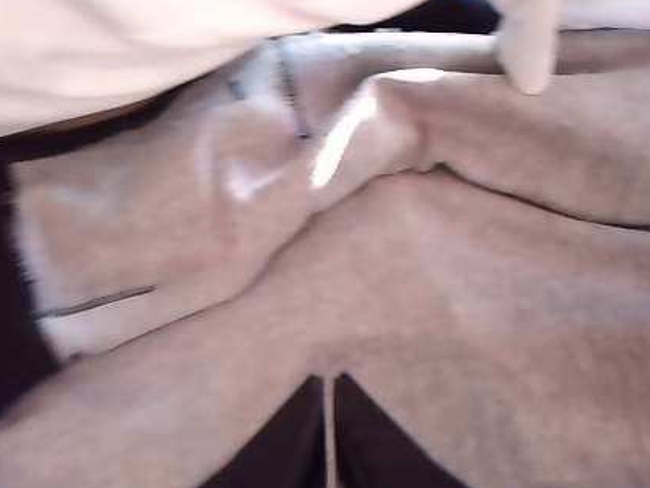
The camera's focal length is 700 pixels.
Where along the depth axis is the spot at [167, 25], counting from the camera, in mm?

280

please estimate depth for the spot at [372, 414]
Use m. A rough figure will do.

0.11

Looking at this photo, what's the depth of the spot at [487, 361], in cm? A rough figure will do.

34

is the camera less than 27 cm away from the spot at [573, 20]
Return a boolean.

false

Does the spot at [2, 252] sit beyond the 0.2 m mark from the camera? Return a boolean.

true

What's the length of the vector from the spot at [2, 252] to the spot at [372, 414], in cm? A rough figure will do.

29

